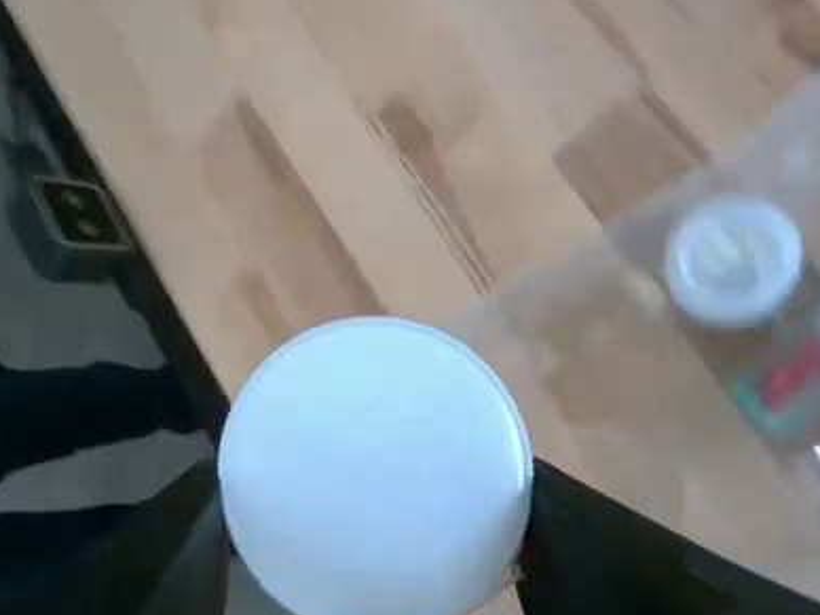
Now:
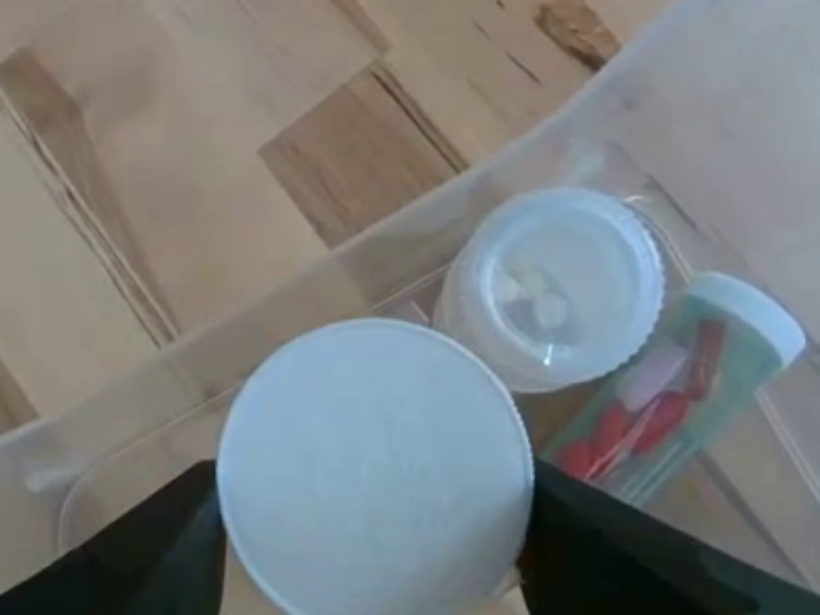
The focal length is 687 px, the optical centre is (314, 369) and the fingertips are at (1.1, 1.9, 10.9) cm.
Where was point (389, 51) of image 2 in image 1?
[649, 73]
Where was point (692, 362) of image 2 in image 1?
out of view
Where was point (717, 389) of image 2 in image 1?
out of view
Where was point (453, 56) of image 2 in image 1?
[701, 73]
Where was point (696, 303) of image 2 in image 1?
out of view
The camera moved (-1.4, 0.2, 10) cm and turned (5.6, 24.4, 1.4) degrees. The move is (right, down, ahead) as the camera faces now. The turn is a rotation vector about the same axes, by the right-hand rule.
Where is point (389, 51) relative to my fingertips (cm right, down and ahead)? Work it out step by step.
Match in image 1: (649, 73)
Lens distortion: small
Without the rotation = (649, 73) rotated by (-5.6, -24.4, -1.4) degrees = (322, 171)
Parallax in y = 171 - 51 = 120 px
Pixels from centre = 171 - 369 = -198 px
Depth = (focal length * move down - pixels from centre * move ahead) / parallax = (687 * 0.2 - (-198) * 10) / 120 = (137.4 - (-1980)) / 120 = 2117.4 / 120 = 17.6 cm
Right of the camera = (x - centre x) * depth / focal length = (389 - 314) * 17.6 / 687 = 1.9 cm
Down from the camera = (y - centre y) * depth / focal length = (51 - 369) * 17.6 / 687 = -8.1 cm
From the fingertips = (right, down, depth) - fingertips = (1.9, -8.1, 17.6) - (1.1, 1.9, 10.9) = (0.8, -10.0, 6.7) cm
Between the fingers? no
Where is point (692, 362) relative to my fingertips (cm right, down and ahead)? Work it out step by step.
Match in image 1: out of view, so can't triangulate
Depth by eye: about 15.0 cm
Right of the camera = (x - centre x) * depth / focal length = (692 - 314) * 15.0 / 687 = 8.3 cm
Down from the camera = (y - centre y) * depth / focal length = (362 - 369) * 15.0 / 687 = -0.2 cm
From the fingertips = (right, down, depth) - fingertips = (8.3, -0.2, 15.0) - (1.1, 1.9, 10.9) = (7.2, -2.1, 4.1) cm
Between the fingers? no
